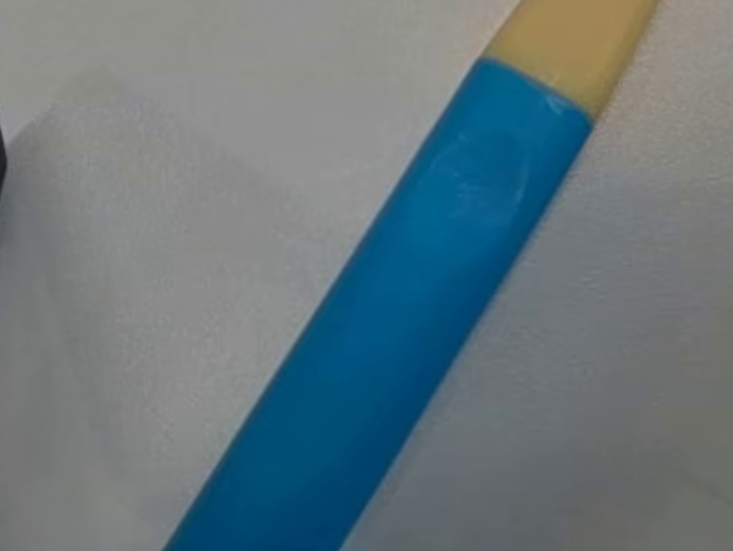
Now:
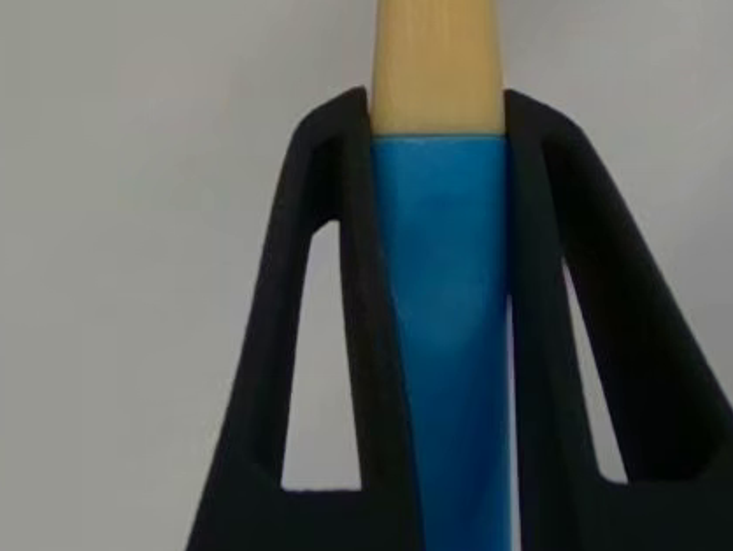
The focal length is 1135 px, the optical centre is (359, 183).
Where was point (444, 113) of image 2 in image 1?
moved
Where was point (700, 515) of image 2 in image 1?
on the gripper
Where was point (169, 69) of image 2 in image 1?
out of view
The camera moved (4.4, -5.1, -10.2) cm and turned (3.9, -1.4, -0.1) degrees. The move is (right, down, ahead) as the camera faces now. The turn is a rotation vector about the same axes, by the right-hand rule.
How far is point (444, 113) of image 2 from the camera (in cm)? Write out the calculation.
In image 1: it moved, so can't triangulate
Estimated depth ≈ 11.6 cm
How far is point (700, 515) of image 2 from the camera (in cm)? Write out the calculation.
In image 1: it moves with the camera, so can't triangulate
Estimated depth ≈ 7.7 cm
